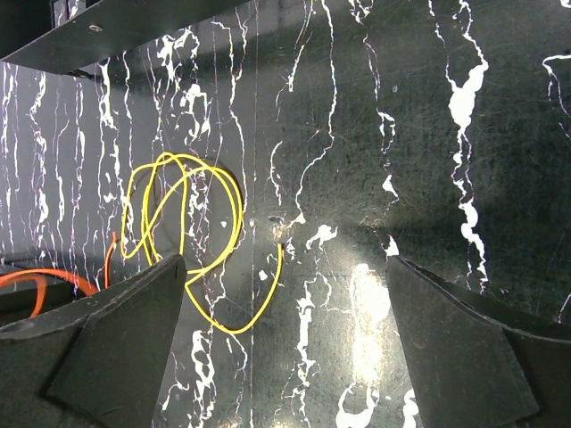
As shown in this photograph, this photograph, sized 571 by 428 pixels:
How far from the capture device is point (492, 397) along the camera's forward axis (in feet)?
0.237

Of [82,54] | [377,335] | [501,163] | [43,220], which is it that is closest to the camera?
[501,163]

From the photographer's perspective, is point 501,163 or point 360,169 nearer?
point 501,163

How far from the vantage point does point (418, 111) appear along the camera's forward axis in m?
0.171

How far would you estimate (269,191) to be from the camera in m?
0.226

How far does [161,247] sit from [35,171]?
0.280 metres

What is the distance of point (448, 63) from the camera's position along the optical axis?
0.530 ft

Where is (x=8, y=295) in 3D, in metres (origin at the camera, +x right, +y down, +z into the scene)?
(-0.284, 0.079, 0.350)

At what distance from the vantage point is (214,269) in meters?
0.260

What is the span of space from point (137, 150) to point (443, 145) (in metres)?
0.255

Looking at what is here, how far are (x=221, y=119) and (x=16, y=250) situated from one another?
0.444 meters

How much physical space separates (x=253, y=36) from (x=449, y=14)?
0.121m

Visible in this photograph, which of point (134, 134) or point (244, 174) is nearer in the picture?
point (244, 174)

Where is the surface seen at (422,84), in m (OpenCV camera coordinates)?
(0.065, -0.065, 0.169)

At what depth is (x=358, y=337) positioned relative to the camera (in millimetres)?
195

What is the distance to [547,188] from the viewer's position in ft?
0.467

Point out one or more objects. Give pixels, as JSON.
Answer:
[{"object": "yellow cable", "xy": [183, 215]}]

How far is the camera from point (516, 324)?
0.075m
